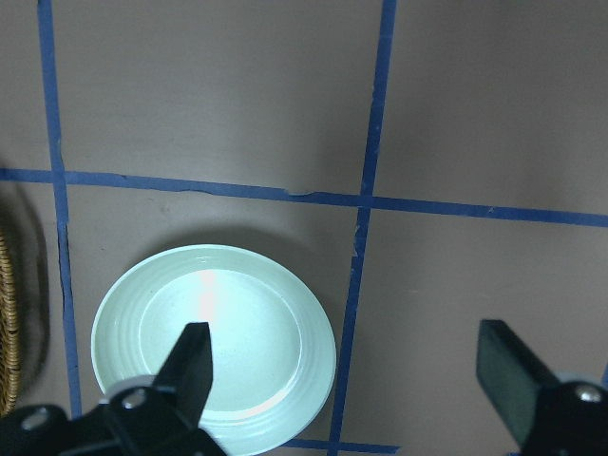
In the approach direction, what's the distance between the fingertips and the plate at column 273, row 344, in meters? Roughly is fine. 0.20 meters
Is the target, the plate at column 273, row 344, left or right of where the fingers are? left
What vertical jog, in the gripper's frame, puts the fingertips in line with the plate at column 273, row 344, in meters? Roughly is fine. down by 0.10 meters
